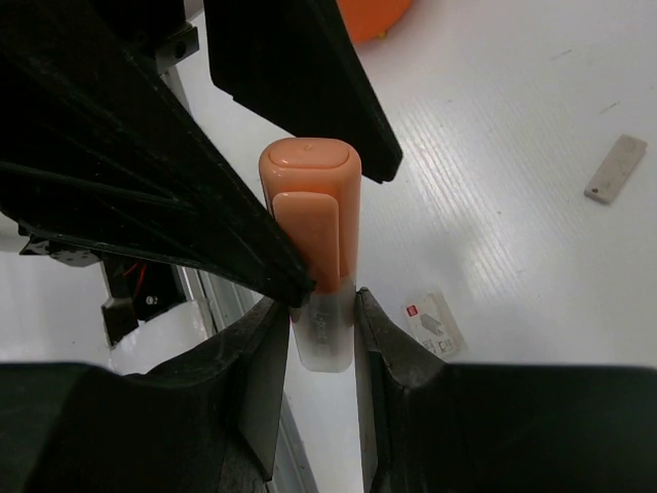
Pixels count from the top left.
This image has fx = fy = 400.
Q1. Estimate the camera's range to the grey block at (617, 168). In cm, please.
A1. 32.1 centimeters.

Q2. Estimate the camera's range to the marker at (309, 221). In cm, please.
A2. 9.6 centimeters.

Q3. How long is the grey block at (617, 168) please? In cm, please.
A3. 5.8 centimeters.

